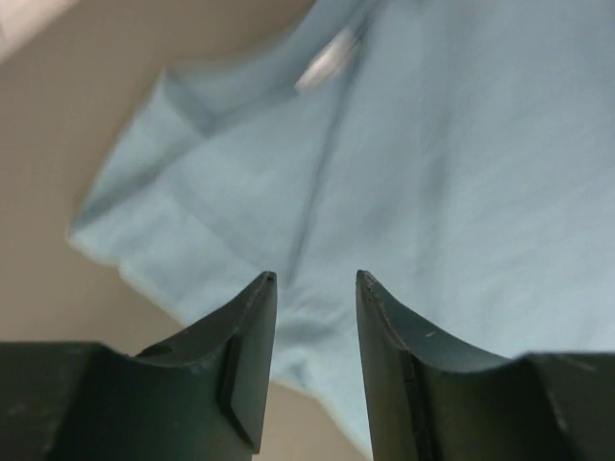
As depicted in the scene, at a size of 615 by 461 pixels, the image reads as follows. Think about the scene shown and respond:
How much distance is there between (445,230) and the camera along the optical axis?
254 millimetres

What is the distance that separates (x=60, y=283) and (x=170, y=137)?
4.92 inches

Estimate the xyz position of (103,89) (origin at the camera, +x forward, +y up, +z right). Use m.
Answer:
(0.202, 0.077, -0.114)

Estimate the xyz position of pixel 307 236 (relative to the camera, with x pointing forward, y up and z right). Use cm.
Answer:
(24.2, -0.4, -0.3)

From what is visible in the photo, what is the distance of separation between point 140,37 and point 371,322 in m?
0.19

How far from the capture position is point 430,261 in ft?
0.86

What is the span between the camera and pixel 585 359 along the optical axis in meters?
0.03

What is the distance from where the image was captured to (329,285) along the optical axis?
0.26 metres

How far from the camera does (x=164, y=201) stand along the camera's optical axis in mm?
226

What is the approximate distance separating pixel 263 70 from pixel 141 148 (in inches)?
3.27

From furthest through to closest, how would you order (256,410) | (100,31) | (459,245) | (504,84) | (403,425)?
(459,245), (504,84), (100,31), (256,410), (403,425)

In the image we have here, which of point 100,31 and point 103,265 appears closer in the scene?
point 100,31

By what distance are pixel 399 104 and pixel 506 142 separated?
0.251 ft

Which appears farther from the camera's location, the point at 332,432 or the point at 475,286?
the point at 332,432

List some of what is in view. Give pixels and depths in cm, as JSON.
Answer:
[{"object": "cloth", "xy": [442, 144], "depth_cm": 23.0}]

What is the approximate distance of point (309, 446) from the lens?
1.067 feet

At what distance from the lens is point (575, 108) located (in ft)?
0.76

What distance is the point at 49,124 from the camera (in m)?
0.21
